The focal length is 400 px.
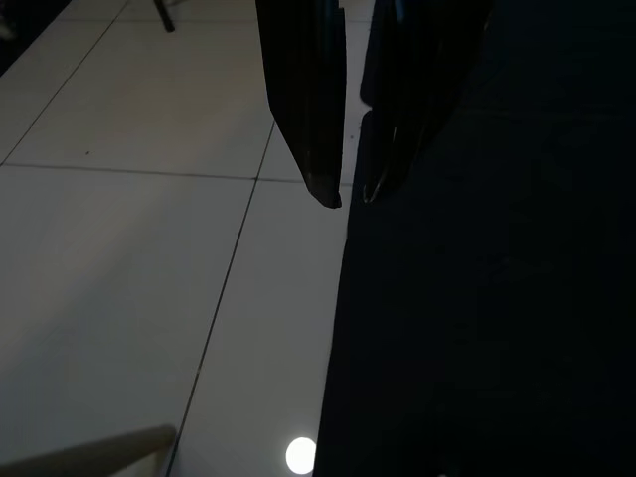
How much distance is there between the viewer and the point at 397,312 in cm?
47.8

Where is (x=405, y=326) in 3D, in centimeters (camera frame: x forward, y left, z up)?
(46.7, -10.1, -10.7)

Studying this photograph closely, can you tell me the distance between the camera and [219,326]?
55.2cm

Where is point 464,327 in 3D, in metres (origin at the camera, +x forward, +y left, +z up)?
(0.458, -0.166, -0.106)

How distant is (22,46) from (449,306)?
3.505 ft

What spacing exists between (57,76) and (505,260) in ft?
3.11

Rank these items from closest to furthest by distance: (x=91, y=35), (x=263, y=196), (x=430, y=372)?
(x=430, y=372) < (x=263, y=196) < (x=91, y=35)

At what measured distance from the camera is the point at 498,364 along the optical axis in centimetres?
43.2

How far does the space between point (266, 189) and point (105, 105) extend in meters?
0.42

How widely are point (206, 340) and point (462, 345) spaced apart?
0.33 m

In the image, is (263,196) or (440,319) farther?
(263,196)

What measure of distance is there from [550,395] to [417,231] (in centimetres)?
23.5

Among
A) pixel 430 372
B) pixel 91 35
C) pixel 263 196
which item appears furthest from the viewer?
pixel 91 35

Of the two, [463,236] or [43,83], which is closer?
[463,236]

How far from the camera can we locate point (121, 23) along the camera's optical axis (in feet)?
3.09

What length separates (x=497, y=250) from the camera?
1.673 ft

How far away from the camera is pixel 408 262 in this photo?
51.2cm

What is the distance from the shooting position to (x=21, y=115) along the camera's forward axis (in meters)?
0.83

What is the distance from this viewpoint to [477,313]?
466 millimetres

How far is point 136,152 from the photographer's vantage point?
2.585 ft

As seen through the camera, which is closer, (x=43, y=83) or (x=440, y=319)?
(x=440, y=319)

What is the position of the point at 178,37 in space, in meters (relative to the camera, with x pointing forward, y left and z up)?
(0.894, 0.311, 0.436)

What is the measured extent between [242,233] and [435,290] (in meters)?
0.31
